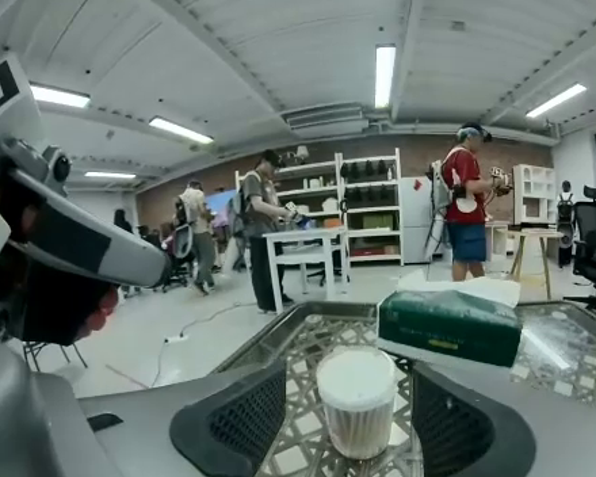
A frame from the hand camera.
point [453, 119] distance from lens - 3113 millimeters
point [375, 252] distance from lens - 3431 millimeters
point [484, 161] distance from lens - 2917 millimeters
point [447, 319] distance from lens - 164 millimeters
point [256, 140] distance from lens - 4464 millimeters
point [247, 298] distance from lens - 2503 millimeters
